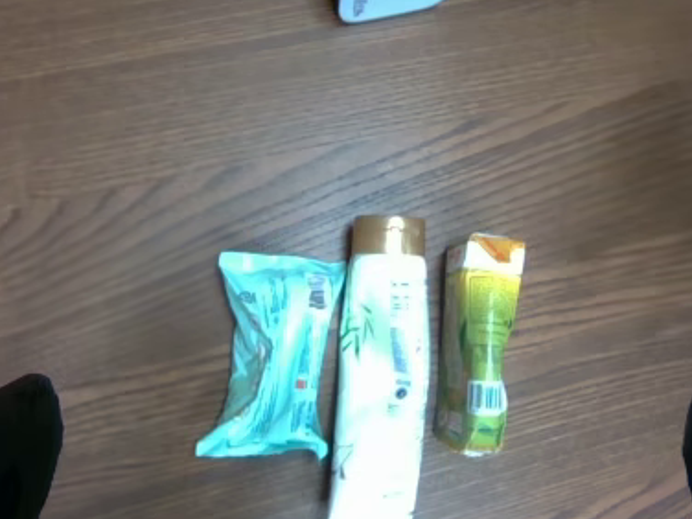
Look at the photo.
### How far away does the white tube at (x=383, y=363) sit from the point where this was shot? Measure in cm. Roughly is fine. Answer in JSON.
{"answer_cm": 37}

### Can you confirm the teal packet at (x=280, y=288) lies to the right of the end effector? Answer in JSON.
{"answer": false}

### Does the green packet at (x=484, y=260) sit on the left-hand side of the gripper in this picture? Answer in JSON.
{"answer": false}

